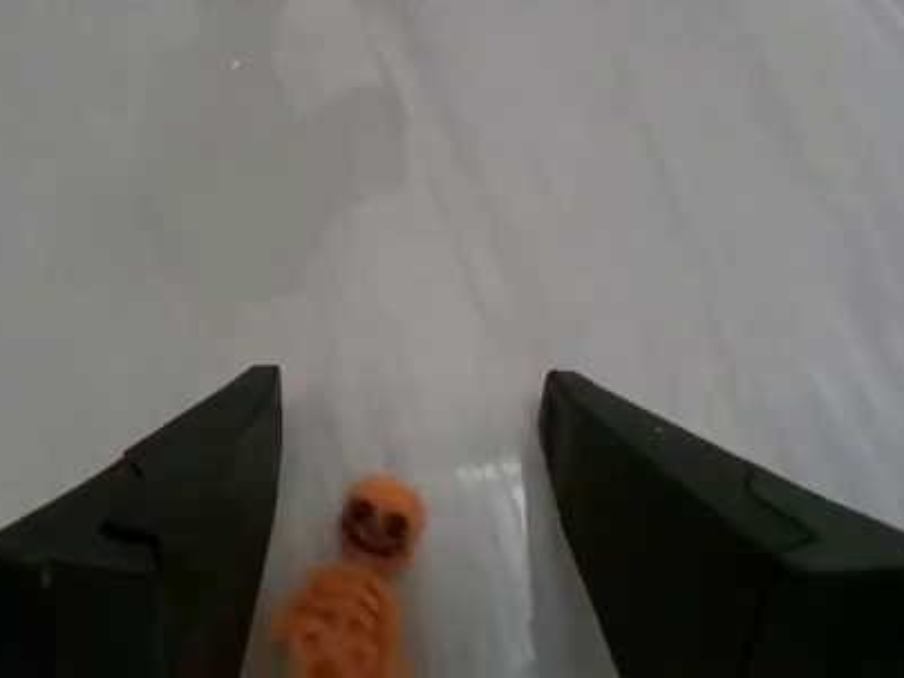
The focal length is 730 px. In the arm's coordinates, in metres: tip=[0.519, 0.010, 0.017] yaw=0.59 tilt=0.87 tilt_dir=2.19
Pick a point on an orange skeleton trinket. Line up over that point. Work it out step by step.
Orange skeleton trinket: pixel (347, 587)
Spot straight below the gripper: (423, 401)
Offset right in the image ≈ -0.011 m
Offset up in the image ≈ -0.026 m
Image right, in the arm's axes = (cos(yaw), sin(yaw)) = (cos(0.59), sin(0.59)) = (0.831, 0.556)
Image up, in the arm's axes = (-sin(yaw), cos(yaw)) = (-0.556, 0.831)
Move = offset right × image right + offset up × image up = -0.011 × (0.831, 0.556) + (-0.026) × (-0.556, 0.831) = (0.005, -0.028) m
New position = tip + move = (0.519, 0.010) + (0.005, -0.028) = (0.524, -0.018) m
Length of the move = √(0.005² + (-0.028)²) = 0.028 m
Lined up before moving (within 0.02 m)? 0.028 ≥ 0.02, so no
